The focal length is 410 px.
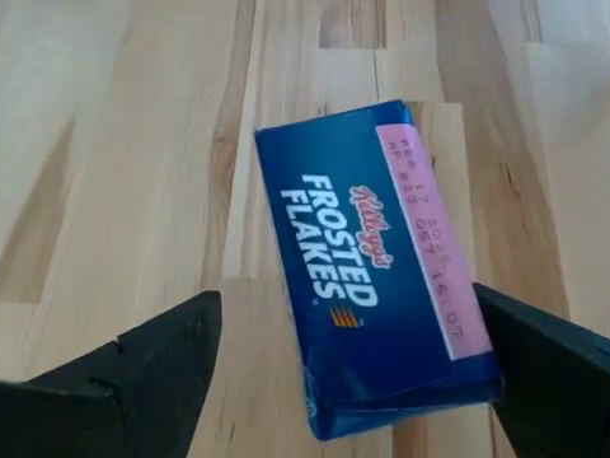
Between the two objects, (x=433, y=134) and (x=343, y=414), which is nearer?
(x=343, y=414)

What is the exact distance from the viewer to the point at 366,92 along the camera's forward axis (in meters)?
0.25

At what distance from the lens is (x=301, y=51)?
0.27 meters

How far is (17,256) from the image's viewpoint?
0.22 m

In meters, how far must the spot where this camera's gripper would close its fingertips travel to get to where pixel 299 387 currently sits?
0.11

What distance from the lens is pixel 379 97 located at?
9.93 inches

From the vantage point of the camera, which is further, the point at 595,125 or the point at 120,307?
the point at 595,125

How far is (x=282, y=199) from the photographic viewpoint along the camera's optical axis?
0.10 m

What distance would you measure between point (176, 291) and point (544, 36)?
0.909 ft

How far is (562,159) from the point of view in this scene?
0.23 m

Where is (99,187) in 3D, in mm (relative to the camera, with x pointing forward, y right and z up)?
(237, -119, 24)

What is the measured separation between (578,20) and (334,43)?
0.16m

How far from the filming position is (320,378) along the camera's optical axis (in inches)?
3.26

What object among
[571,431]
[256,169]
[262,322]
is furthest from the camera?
[256,169]

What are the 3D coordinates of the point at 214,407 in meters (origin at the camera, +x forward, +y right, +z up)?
(0.195, -0.043, -0.085)

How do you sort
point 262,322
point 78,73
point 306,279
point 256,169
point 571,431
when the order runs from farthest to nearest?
point 78,73 → point 256,169 → point 262,322 → point 306,279 → point 571,431

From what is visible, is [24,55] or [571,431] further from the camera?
[24,55]

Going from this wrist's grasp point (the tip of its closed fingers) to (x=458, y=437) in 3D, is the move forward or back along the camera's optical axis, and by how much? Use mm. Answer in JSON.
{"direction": "forward", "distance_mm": 79}

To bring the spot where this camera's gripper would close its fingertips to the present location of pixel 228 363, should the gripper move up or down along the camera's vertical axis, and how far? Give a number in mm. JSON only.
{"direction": "down", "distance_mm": 47}

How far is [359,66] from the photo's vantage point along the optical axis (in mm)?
260

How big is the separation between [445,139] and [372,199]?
166 mm

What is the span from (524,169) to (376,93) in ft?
0.32

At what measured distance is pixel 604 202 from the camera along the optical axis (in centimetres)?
22.4

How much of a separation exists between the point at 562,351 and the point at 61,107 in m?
0.29

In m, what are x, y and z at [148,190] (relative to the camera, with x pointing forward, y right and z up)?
(0.235, -0.090, 0.022)

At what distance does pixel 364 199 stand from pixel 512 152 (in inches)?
7.09

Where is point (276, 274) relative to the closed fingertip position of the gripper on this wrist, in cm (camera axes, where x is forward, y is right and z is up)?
(10.7, -2.5, -0.5)
